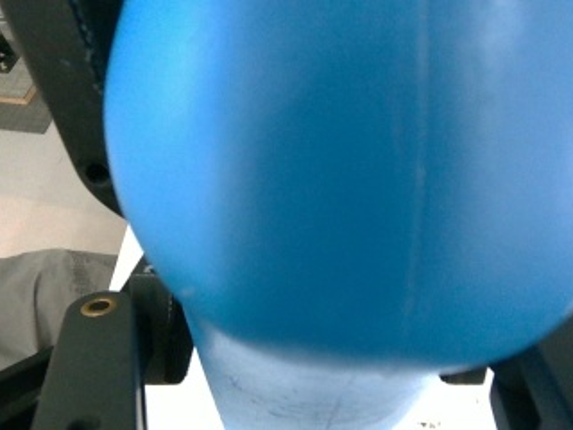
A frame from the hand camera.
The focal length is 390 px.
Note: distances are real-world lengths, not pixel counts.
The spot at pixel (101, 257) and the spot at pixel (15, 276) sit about 8.4 centimetres from each other.
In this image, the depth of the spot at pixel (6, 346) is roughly 34.1 centimetres.
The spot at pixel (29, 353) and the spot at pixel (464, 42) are 42.2 centimetres apart.
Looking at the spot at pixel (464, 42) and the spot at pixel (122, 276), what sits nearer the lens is the spot at pixel (464, 42).
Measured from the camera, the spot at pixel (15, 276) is 37.7 centimetres away.
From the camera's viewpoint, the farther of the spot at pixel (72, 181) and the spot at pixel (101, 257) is the spot at pixel (72, 181).
